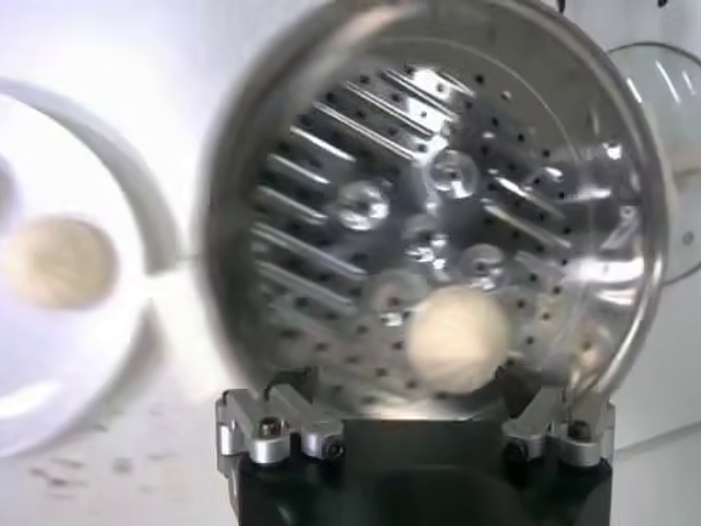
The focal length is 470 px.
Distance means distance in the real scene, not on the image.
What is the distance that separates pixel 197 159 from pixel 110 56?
119 millimetres

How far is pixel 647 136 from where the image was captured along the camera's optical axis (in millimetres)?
303

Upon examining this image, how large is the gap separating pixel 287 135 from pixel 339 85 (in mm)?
51

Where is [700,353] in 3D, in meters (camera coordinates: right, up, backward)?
(0.461, -0.119, -0.577)

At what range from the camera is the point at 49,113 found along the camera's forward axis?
44.3cm

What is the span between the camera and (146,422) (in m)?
0.467

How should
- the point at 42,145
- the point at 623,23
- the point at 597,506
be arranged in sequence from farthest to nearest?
the point at 623,23
the point at 42,145
the point at 597,506

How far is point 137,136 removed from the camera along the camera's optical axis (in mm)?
455

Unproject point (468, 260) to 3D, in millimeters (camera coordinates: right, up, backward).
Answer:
(92, 2, -356)

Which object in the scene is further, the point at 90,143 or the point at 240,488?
the point at 90,143

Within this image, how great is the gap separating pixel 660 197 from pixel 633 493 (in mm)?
353

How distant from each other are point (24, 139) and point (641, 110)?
49.2 cm

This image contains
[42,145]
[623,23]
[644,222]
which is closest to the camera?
[644,222]

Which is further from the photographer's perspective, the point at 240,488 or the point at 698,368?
the point at 698,368

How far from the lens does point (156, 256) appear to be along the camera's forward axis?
0.460 metres

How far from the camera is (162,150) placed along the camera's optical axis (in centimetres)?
45.9

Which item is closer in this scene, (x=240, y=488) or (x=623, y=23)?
(x=240, y=488)

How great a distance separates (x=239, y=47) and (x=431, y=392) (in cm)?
37.1

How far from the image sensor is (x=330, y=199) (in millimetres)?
339

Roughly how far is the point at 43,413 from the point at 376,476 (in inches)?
16.85

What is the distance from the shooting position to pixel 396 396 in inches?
13.82

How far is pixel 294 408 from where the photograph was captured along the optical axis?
162 millimetres

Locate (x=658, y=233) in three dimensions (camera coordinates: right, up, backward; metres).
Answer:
(0.215, 0.020, -0.308)
